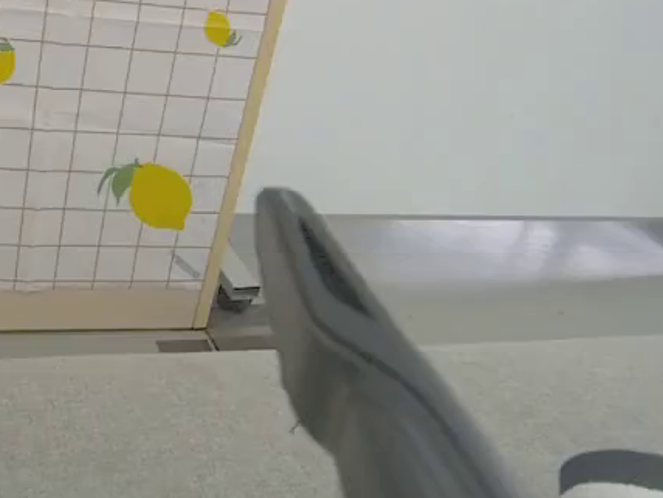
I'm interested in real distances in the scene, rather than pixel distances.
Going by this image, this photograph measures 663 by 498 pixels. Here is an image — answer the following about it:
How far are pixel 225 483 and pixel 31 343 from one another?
1.951 feet

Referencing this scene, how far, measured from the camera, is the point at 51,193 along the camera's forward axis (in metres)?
0.787

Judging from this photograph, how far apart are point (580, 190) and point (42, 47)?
97.1 centimetres

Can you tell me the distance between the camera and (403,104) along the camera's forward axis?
1151 millimetres

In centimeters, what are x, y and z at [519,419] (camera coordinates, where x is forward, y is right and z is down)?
(44.4, 8.9, 8.4)

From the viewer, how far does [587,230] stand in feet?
5.183

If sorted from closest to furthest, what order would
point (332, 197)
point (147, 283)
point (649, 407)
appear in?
1. point (649, 407)
2. point (147, 283)
3. point (332, 197)

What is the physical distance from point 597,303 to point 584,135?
0.256 meters

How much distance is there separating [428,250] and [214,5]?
0.676 meters

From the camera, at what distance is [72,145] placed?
2.525ft

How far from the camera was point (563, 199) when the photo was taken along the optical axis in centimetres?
140.3

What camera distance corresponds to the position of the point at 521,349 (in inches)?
20.29

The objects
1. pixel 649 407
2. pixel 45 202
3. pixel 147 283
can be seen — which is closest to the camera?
pixel 649 407

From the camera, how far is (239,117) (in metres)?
0.843

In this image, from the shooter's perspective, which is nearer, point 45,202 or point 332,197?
point 45,202

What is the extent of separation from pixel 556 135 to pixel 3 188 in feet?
2.879

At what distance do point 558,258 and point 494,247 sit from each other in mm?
105

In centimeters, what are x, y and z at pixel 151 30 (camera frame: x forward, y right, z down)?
(74.3, -17.3, -21.9)

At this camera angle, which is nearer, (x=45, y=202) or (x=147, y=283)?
(x=45, y=202)

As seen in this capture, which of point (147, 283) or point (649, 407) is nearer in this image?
point (649, 407)

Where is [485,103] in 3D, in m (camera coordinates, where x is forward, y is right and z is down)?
(1.218, 0.214, -0.215)

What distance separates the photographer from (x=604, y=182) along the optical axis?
142.2 cm

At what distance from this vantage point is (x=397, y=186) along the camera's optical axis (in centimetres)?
123.2
